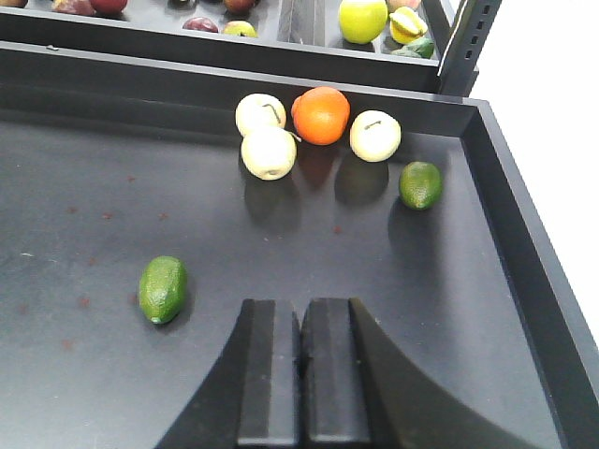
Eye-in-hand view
[request] Could you estimate how far the spot at pixel <123, 268> is from the camera (inches)?
[reply] Close to 22.4 in.
[request] How far into the scene is the spot at pixel <170, 257>, counting from the camera (inches)?
[reply] Approximately 21.3 in.
[request] Is the spot at pixel <459, 311> or is the spot at pixel <569, 328> the farther one from the camera?
[reply] The spot at pixel <459, 311> sits farther back.
[request] Distance of the orange at <320, 115> from the lens (inches)?
[reply] It's 28.3 in away.
[request] What's the distance to the spot at pixel <130, 302> from the camera position (inches)?
[reply] 21.2 in or so.
[request] Find the distance between the spot at pixel <475, 388> and the camera. In inches, please.
[reply] I'd estimate 20.1 in.
[request] Under 40 in from the camera, the spot at pixel <21, 192>? Return a boolean.
[reply] True
